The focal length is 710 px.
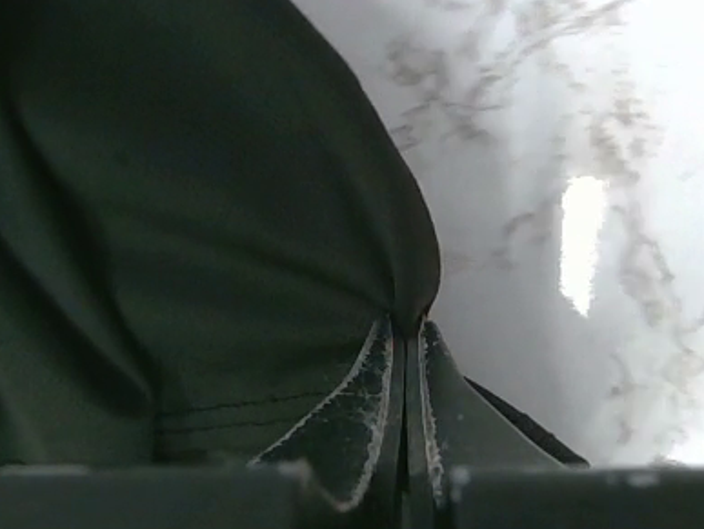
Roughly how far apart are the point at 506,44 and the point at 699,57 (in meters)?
0.04

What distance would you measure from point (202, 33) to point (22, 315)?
8.5 cm

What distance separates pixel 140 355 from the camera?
0.19m

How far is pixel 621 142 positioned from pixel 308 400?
10.1 cm

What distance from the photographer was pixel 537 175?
0.544 feet

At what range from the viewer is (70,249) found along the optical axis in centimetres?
18.3

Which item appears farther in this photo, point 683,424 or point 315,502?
point 683,424

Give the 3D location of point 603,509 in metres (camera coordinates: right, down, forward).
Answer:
(0.012, 0.011, 0.032)

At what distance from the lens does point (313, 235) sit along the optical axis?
0.17 m

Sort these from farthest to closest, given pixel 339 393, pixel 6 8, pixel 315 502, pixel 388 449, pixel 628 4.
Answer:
1. pixel 6 8
2. pixel 628 4
3. pixel 339 393
4. pixel 388 449
5. pixel 315 502

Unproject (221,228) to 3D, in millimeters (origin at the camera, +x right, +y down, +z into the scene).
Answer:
(-31, -9, 175)

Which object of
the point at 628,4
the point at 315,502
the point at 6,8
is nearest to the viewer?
the point at 315,502

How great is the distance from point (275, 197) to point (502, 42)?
0.211ft

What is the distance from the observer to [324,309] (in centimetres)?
17.6

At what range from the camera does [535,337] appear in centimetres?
17.6

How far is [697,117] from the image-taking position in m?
0.15

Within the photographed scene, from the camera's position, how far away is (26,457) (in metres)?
0.20

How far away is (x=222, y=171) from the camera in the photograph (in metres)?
0.17

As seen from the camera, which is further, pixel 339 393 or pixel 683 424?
pixel 683 424

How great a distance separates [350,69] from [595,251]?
0.240 ft

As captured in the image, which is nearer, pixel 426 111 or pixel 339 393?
pixel 339 393

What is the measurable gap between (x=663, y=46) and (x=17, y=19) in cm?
15.2

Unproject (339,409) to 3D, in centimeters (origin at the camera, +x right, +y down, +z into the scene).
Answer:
(-0.2, 2.0, 9.7)
